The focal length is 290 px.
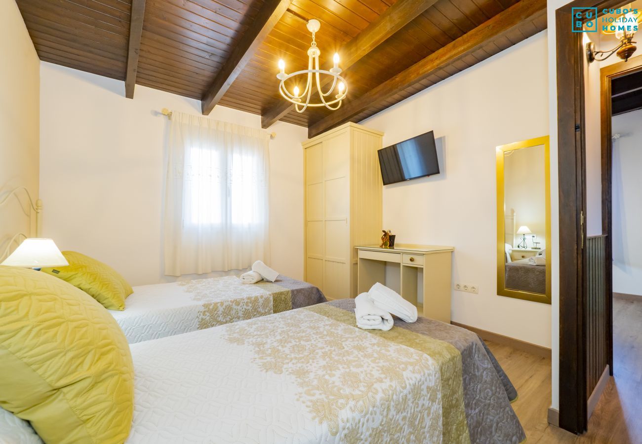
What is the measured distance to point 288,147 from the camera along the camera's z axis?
4.34 meters

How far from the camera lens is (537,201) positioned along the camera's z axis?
8.20 ft

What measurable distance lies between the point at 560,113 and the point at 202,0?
250 cm

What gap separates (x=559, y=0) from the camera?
1.62 meters

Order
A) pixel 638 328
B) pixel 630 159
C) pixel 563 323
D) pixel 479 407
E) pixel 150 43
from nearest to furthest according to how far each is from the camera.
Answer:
1. pixel 479 407
2. pixel 563 323
3. pixel 150 43
4. pixel 638 328
5. pixel 630 159

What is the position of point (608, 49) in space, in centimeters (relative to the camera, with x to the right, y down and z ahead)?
(224, -135, 224)

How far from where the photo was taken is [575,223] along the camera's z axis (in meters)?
1.55

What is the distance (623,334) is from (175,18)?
5.10m

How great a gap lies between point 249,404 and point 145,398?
0.34 metres

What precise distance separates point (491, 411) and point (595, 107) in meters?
2.10

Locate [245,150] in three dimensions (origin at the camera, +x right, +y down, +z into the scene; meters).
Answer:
(-1.01, -0.96, 3.82)

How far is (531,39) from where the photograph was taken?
254 centimetres

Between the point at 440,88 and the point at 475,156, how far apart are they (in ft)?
3.04

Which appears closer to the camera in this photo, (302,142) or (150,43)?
(150,43)

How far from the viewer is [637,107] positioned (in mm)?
4062

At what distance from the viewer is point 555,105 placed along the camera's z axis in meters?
1.64

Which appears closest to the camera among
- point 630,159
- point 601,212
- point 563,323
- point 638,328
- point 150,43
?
point 563,323

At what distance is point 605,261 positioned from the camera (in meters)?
2.03

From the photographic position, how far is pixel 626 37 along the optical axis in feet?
6.18

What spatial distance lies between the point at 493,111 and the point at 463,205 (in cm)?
95

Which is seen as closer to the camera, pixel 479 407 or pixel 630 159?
pixel 479 407

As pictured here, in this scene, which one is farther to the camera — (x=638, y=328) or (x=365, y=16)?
(x=638, y=328)

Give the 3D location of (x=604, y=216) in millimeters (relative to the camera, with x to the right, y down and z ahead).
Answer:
(2029, -41, 2051)
